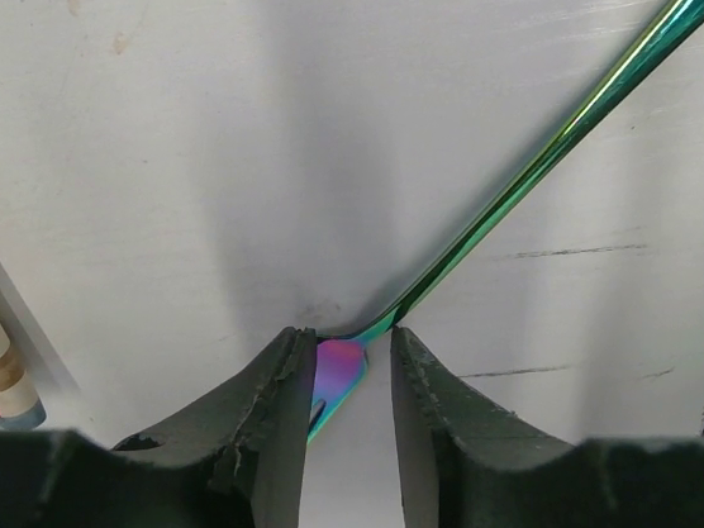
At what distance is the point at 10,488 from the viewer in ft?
0.103

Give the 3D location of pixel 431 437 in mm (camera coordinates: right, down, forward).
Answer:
(11, 24, 76)

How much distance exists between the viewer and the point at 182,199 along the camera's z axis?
13.3cm

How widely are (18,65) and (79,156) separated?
2.2 centimetres

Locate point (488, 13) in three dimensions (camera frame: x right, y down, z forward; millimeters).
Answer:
(26, -49, 107)

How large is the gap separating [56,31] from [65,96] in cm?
1.4

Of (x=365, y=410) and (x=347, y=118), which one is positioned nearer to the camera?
(x=347, y=118)

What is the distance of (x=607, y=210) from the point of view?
0.129 meters

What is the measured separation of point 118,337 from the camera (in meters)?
0.159

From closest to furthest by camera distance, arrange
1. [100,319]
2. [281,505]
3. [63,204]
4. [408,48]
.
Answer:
[281,505] < [408,48] < [63,204] < [100,319]

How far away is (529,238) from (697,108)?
0.145 ft

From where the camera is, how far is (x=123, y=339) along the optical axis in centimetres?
16.0

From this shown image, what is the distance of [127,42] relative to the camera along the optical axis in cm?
11.3

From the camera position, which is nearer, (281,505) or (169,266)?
(281,505)

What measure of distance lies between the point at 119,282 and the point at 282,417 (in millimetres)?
80

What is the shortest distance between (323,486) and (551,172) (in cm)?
13.6

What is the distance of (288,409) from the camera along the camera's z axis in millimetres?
94

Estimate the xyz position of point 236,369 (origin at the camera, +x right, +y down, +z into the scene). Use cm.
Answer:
(-3.5, 3.2, 16.5)

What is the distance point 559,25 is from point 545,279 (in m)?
0.061

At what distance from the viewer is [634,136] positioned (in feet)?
0.389

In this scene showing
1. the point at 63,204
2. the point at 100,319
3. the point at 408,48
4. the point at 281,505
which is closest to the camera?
the point at 281,505

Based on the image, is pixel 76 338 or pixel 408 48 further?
pixel 76 338

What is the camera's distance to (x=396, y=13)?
0.108 m
